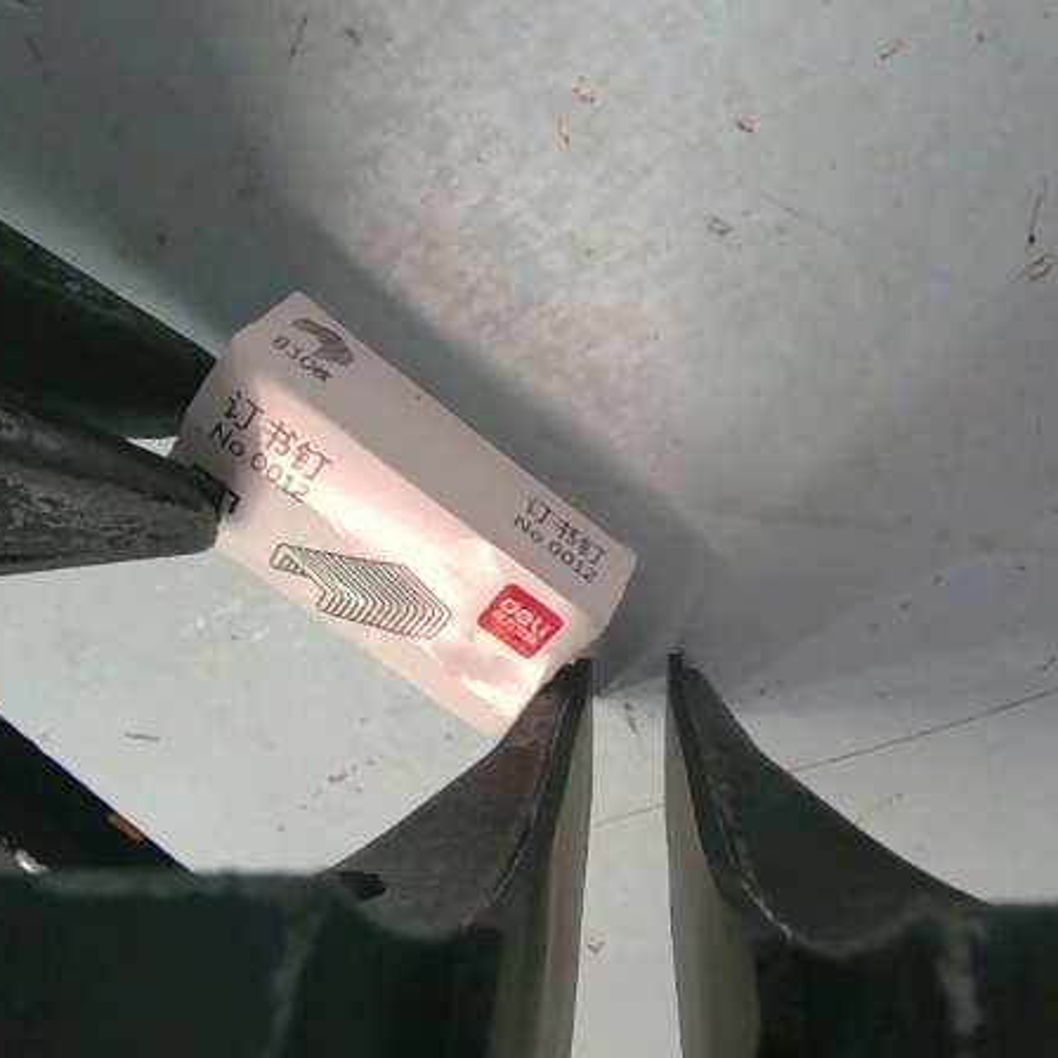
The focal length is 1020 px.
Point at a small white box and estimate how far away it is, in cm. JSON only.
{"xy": [395, 525], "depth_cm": 12.0}
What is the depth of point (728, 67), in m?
0.100
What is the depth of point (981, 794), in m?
0.150
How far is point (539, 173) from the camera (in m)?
0.110
